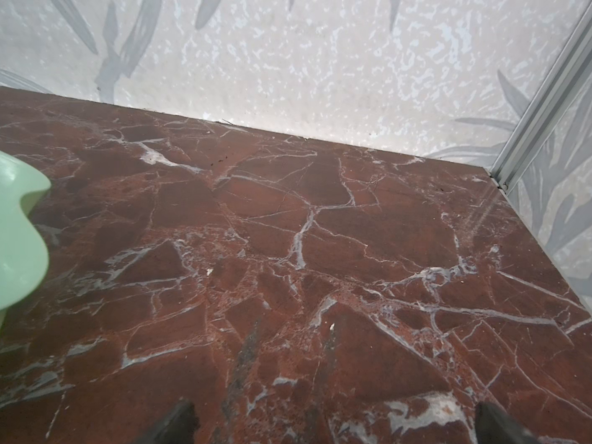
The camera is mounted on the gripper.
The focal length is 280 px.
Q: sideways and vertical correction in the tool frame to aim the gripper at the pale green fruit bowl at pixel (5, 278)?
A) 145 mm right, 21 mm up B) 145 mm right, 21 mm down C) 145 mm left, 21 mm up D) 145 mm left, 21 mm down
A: C
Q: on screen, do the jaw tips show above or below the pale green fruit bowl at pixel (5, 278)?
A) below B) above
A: A
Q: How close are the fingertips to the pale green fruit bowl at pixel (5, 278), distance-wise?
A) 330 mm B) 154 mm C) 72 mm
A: B
